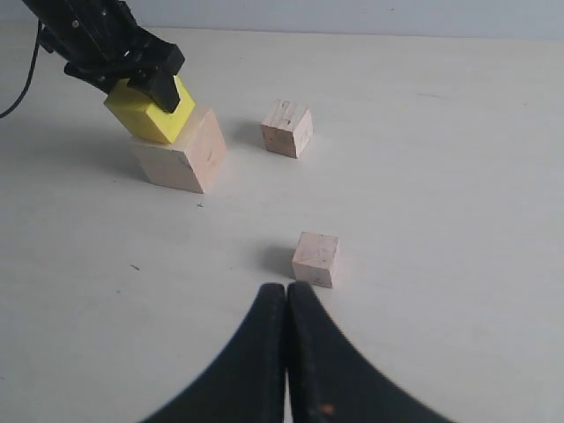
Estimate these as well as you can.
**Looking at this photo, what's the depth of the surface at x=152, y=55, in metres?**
Estimated at 0.419 m.

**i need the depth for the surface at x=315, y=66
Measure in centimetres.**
Close to 68.4 cm.

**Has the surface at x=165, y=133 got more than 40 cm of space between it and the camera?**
yes

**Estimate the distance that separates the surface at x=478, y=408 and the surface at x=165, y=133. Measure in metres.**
They're about 0.403 m apart.

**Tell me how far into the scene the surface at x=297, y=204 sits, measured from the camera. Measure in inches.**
20.6 in or so.

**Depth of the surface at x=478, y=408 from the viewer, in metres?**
The depth is 0.363 m.

